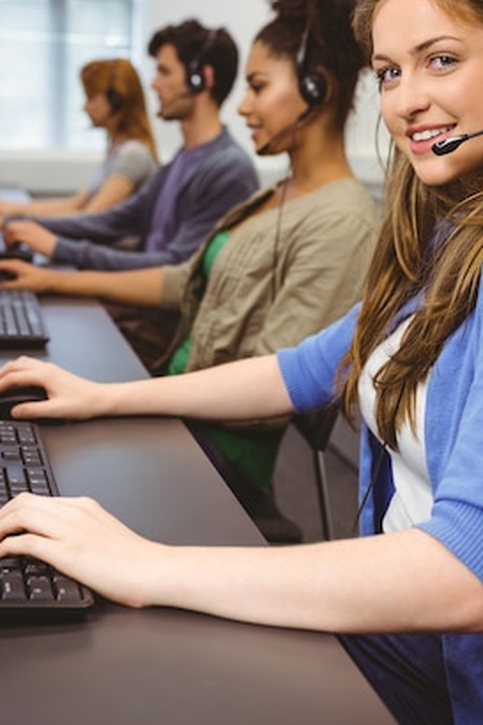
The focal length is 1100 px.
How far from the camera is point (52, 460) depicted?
1.15 metres

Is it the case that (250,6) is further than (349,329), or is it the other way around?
(250,6)

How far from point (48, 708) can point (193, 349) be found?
134 cm

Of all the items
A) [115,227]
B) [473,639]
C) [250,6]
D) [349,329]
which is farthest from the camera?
[250,6]

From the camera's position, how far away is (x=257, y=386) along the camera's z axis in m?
1.31

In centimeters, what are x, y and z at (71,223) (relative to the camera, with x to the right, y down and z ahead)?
(-48, -39, 307)

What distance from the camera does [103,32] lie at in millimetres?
4979

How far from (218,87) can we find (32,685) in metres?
2.37

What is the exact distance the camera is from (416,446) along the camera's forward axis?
1.01m

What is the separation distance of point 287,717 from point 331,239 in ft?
3.77

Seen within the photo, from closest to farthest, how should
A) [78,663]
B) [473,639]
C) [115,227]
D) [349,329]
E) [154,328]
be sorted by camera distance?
1. [78,663]
2. [473,639]
3. [349,329]
4. [154,328]
5. [115,227]

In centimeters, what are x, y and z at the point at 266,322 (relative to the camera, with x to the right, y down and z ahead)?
(4, -6, 178)

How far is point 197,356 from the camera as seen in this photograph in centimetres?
198

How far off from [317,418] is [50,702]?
1.11m

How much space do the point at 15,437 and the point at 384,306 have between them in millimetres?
410

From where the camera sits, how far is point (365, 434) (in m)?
1.17

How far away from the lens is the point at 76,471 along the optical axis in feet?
3.68

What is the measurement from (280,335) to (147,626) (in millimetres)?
972

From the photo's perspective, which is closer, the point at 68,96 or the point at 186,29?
the point at 186,29

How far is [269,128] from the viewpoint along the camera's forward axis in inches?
75.3

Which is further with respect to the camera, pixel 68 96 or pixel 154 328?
pixel 68 96

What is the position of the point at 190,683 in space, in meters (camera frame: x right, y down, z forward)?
(-0.03, 0.21, 0.72)

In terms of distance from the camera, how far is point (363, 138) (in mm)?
4114
